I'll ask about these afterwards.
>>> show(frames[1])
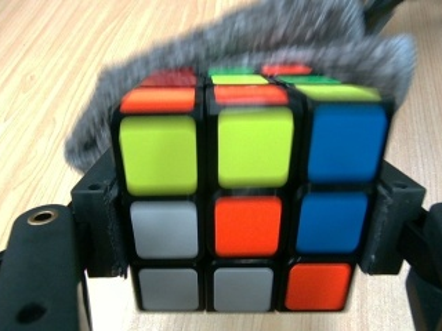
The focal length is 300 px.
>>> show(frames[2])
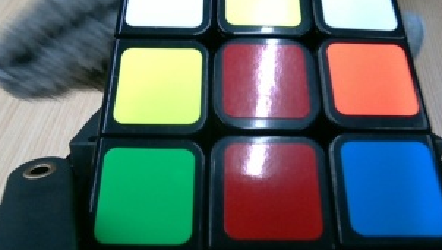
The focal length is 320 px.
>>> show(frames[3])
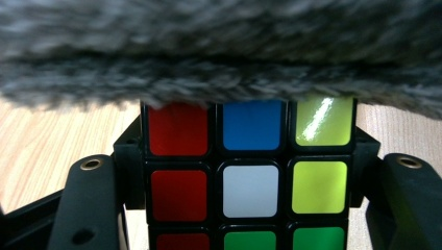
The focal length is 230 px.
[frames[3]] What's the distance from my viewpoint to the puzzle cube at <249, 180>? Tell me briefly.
Looks like 67 millimetres.
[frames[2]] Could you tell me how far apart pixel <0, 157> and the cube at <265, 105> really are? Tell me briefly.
Roughly 237 millimetres.
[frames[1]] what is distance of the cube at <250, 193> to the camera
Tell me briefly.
Maybe 71 millimetres.
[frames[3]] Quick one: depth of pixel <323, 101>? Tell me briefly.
That's 64 millimetres.
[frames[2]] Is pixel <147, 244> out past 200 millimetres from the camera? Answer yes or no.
No
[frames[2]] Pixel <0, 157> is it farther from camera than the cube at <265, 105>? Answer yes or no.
Yes
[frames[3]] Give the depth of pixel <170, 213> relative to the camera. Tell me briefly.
Roughly 70 millimetres.
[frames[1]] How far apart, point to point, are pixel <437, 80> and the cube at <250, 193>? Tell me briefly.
Roughly 225 millimetres in a straight line.
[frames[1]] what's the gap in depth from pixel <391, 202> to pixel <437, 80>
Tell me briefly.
Around 150 millimetres deeper.
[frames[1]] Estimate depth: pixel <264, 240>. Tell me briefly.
Its depth is about 75 millimetres.
